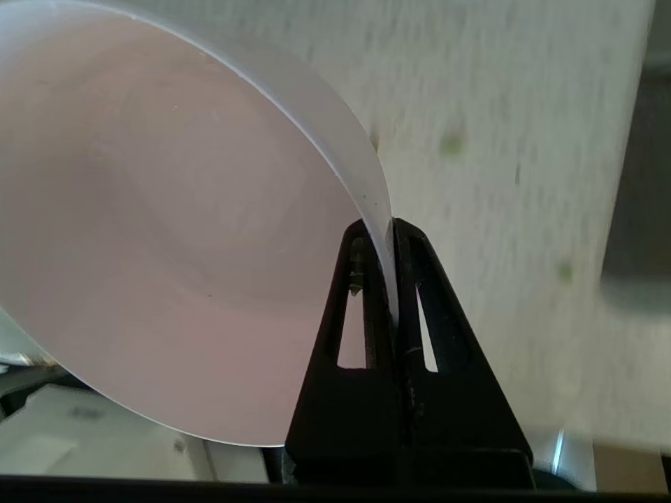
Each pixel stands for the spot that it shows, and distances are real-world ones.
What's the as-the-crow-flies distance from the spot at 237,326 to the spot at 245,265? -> 2.4 cm.
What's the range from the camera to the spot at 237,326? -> 17.7 cm.
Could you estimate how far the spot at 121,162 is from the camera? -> 16.1 cm.
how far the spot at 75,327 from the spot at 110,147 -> 6.4 cm.
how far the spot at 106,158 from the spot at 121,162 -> 0.5 cm.
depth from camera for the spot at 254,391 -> 16.3 cm.
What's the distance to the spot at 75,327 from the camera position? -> 15.9 cm.
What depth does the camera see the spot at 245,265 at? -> 17.5 cm.
